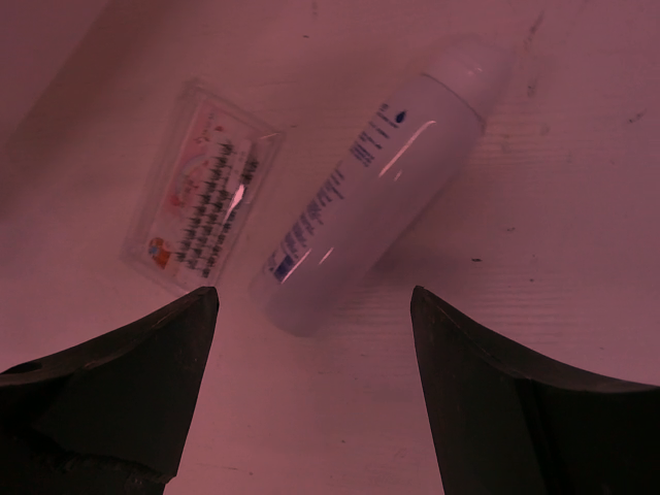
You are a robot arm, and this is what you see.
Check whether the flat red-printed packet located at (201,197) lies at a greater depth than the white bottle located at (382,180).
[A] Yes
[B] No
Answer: [A] Yes
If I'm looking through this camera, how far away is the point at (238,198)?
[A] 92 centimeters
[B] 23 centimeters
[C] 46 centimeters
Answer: [B] 23 centimeters
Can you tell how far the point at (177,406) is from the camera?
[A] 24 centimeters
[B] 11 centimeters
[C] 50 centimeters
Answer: [B] 11 centimeters
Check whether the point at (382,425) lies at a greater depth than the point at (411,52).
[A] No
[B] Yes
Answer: [B] Yes
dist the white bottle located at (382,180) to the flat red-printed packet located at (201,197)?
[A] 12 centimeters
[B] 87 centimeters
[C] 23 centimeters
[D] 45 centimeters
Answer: [A] 12 centimeters
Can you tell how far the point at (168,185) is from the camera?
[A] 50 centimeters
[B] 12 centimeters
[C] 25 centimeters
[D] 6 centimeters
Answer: [C] 25 centimeters
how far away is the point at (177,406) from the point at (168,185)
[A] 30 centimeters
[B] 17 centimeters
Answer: [B] 17 centimeters
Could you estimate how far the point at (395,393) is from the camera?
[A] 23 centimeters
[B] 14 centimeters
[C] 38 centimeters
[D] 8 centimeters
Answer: [A] 23 centimeters
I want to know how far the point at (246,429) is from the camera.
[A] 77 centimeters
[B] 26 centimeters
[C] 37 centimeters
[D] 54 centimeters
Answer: [B] 26 centimeters
